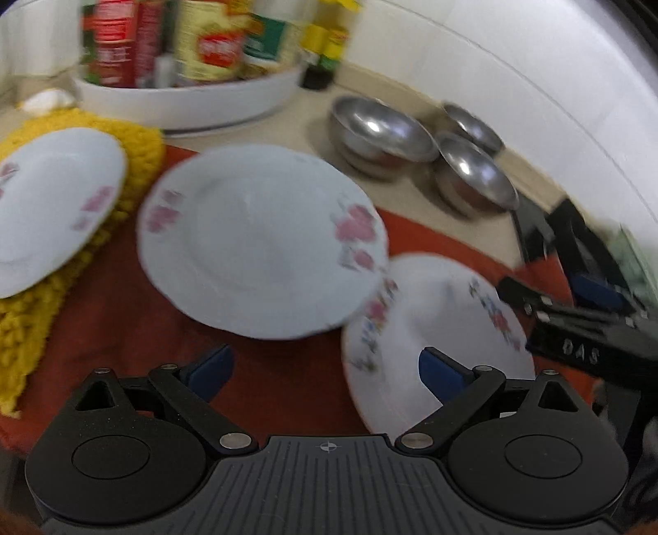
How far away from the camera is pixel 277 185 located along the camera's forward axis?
0.722 ft

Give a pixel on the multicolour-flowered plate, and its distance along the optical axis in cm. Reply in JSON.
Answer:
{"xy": [436, 329], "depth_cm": 20.0}

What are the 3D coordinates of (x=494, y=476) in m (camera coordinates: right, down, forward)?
(0.032, 0.039, 0.044)

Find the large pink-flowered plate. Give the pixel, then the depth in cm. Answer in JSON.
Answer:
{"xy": [258, 242], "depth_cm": 19.1}

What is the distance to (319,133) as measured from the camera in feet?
0.98

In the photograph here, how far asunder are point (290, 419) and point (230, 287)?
0.08 m

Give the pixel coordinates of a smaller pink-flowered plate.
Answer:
(50,205)

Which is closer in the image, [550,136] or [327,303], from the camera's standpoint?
[327,303]

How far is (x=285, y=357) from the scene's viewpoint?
15.9 centimetres

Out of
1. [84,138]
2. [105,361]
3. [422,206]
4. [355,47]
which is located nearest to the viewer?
[105,361]

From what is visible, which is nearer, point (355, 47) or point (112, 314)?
point (112, 314)

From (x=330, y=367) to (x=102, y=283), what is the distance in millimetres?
142

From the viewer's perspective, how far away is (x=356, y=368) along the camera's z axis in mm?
159

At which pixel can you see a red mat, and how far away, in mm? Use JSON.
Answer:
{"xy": [122, 329], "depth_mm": 137}

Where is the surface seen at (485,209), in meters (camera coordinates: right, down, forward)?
(0.149, -0.065, 0.259)

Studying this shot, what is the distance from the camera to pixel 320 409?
5.90 inches

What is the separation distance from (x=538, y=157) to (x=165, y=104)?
52.0 centimetres

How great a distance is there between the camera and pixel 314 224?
211mm

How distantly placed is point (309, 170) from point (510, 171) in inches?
14.71

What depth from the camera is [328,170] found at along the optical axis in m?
0.24

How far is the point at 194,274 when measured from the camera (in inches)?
6.37
